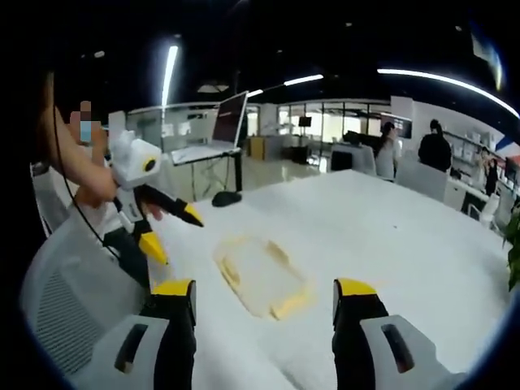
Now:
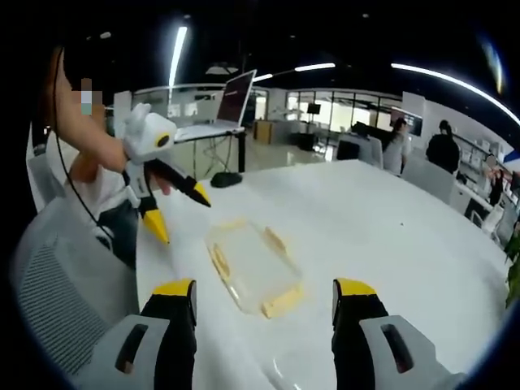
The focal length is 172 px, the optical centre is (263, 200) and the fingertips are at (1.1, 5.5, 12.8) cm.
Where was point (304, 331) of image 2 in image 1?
[310, 330]
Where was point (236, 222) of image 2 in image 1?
[240, 237]
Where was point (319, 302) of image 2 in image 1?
[323, 303]
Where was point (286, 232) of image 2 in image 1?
[287, 243]
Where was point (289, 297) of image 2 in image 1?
[296, 301]
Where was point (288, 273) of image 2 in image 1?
[292, 280]
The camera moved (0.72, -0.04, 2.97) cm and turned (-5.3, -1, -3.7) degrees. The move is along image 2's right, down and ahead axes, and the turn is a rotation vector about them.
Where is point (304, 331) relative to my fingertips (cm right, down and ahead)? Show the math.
Same point in image 1: (310, 330)
Lens distortion: large, but it mostly cancels out here
Without the rotation = (310, 330) rotated by (5.3, 1, 3.7) degrees = (303, 310)
Disparity in y = 310 - 331 = -21 px
Pixels from centre = 310 - 200 = 110 px
Depth = (focal length * move down - pixels from centre * move ahead) / disparity = (172 * (-0.04) - 110 * 2.97) / (-21) = (-6.88 - 326.7) / (-21) = -333.58 / (-21) = 15.9 cm
Right of the camera ~ 5.0 cm
Down from the camera ~ 16.0 cm
Offset = (right, down, depth) - fingertips = (5.0, 16.0, 15.9) - (1.1, 5.5, 12.8) = (3.9, 10.5, 3.1) cm
Between the fingers? no
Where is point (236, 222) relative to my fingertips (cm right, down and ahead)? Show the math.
Same point in image 1: (240, 237)
Lens distortion: small
Without the rotation = (240, 237) rotated by (5.3, 1, 3.7) degrees = (242, 219)
Disparity in x = 242 - 236 = 6 px, too small to triangulate
Estimated depth ~ 35.8 cm
Right of the camera = (x - centre x) * depth / focal length = (236 - 263) * 35.8 / 172 = -5.6 cm
Down from the camera = (y - centre y) * depth / focal length = (222 - 200) * 35.8 / 172 = 4.6 cm
Offset = (right, down, depth) - fingertips = (-5.6, 4.6, 35.8) - (1.1, 5.5, 12.8) = (-6.7, -0.9, 23.0) cm
Between the fingers? no
